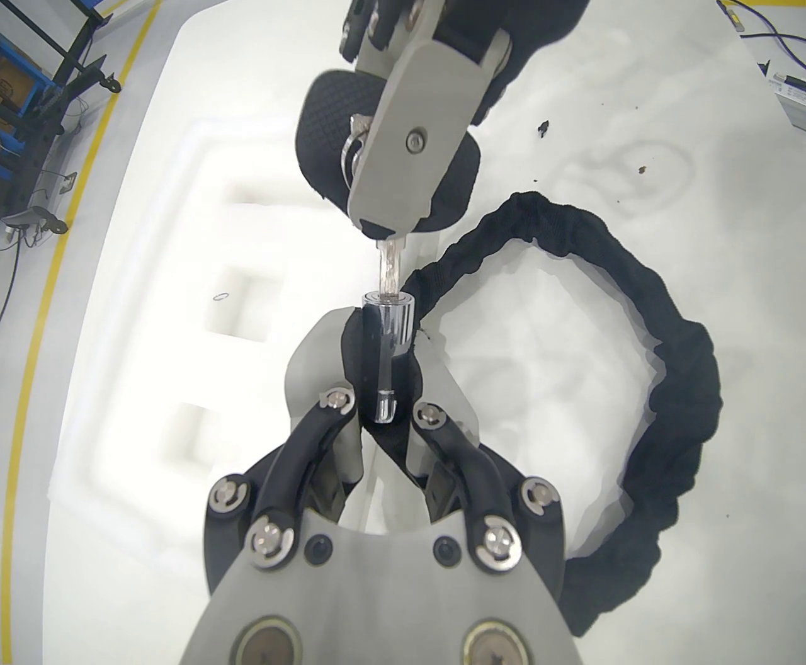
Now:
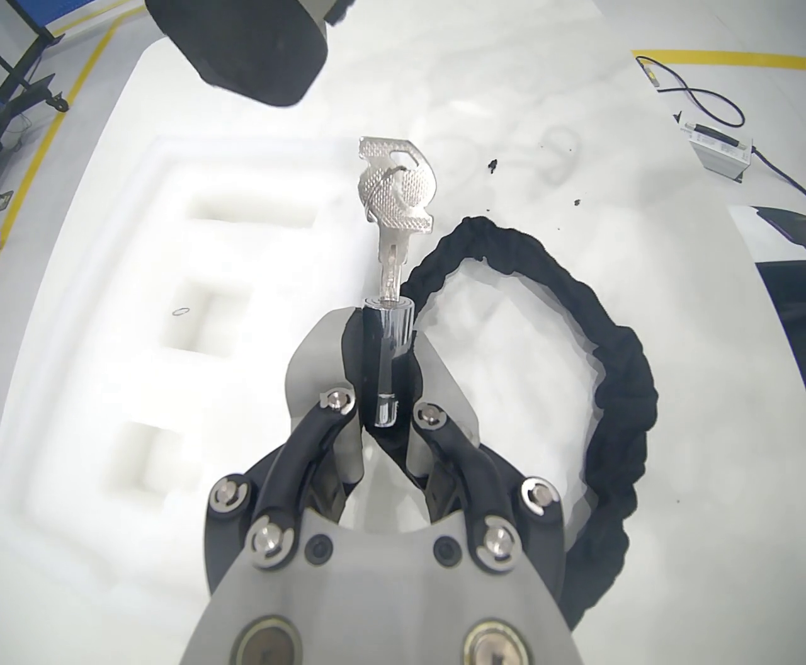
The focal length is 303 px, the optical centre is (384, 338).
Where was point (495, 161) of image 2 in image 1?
[546, 123]
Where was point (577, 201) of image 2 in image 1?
[641, 169]
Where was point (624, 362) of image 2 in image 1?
[690, 363]
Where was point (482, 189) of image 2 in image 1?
[528, 156]
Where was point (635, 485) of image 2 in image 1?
[679, 498]
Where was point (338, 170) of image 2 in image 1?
hidden
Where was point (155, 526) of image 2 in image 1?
[200, 495]
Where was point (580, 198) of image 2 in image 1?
[646, 165]
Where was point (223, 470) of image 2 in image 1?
[259, 450]
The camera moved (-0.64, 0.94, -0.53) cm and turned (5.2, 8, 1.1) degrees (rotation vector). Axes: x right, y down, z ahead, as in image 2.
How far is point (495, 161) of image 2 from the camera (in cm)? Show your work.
Match in image 1: (546, 123)
Lens distortion: too large to triangulate
Depth ≈ 24.7 cm
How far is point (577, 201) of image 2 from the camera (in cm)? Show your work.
Match in image 1: (641, 169)
Lens distortion: too large to triangulate
Depth ≈ 23.1 cm
